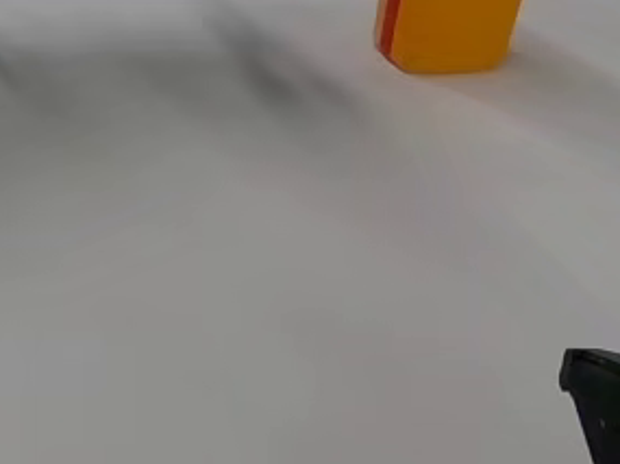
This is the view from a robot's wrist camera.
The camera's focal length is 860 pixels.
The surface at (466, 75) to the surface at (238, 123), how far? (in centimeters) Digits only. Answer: 11.8
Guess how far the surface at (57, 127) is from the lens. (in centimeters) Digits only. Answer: 31.8
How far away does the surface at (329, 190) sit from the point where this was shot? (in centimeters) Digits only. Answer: 30.4
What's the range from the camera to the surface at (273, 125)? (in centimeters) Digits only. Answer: 33.8
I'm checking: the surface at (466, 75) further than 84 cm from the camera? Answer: no
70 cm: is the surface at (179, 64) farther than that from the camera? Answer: no
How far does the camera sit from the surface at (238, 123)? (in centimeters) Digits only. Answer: 33.7
